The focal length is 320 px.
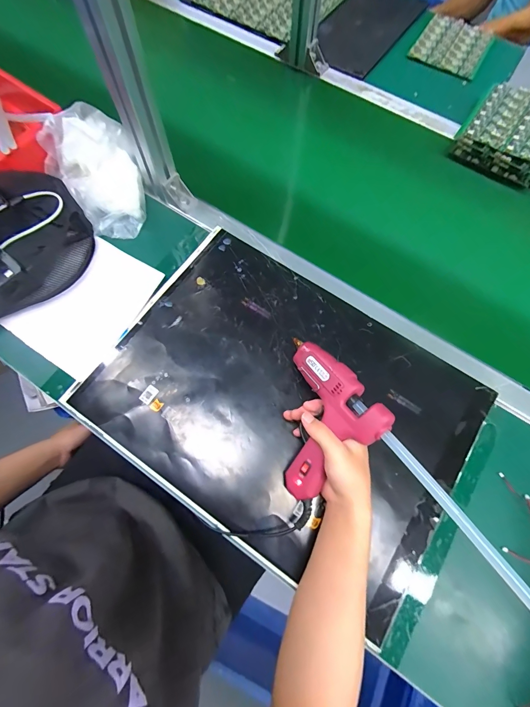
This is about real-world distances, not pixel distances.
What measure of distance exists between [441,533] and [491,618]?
0.329ft

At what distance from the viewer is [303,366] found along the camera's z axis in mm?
407

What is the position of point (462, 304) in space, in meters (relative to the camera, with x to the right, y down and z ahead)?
(0.626, -0.154, 1.017)

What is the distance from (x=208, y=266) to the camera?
0.514 metres

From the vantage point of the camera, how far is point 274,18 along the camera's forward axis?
0.711 m

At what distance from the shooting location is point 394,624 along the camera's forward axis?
368 millimetres

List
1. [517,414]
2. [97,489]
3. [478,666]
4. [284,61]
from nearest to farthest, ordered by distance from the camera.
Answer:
[478,666], [517,414], [97,489], [284,61]

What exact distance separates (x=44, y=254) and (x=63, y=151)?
0.171 m

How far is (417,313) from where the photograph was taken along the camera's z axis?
1.082 metres

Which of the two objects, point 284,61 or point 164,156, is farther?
point 284,61

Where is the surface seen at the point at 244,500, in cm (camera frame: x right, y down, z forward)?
(-2.6, 18.4, 40.2)

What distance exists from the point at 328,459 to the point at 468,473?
0.222 m

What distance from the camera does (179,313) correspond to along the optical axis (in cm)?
49.3

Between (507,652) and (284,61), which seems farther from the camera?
(284,61)

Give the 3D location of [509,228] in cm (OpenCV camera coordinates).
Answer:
(66.3, -33.9, 87.0)

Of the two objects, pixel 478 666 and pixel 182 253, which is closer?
pixel 478 666

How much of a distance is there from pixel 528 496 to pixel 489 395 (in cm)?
13.2

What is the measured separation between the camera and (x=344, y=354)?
18.97 inches

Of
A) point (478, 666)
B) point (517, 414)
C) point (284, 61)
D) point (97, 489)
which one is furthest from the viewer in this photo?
point (284, 61)

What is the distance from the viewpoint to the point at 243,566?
0.572 metres

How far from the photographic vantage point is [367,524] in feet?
1.099

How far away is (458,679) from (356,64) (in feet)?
3.337

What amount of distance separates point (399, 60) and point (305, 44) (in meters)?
0.222
